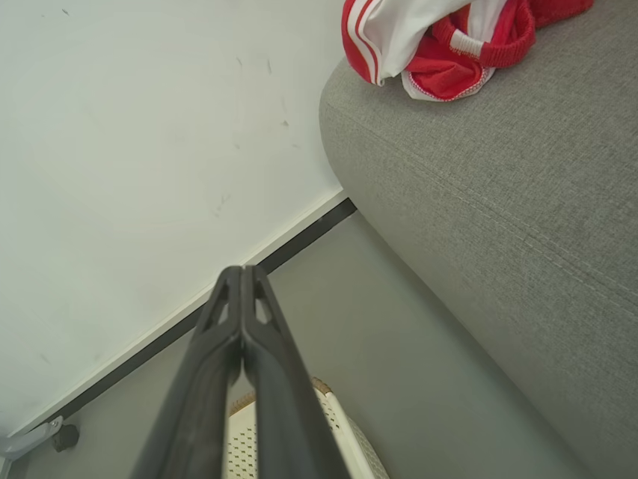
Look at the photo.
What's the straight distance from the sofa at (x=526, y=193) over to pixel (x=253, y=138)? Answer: Roughly 48.8 centimeters.
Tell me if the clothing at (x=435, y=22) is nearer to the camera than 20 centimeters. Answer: No.
